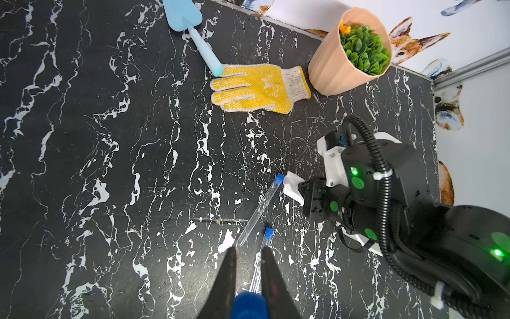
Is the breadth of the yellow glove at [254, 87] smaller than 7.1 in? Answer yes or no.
Yes
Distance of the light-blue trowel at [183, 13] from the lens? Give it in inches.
14.3 in
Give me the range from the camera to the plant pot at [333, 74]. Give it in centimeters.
37.2 cm
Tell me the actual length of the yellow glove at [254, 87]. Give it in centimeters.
23.4 cm
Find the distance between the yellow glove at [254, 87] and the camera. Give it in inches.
15.2 in
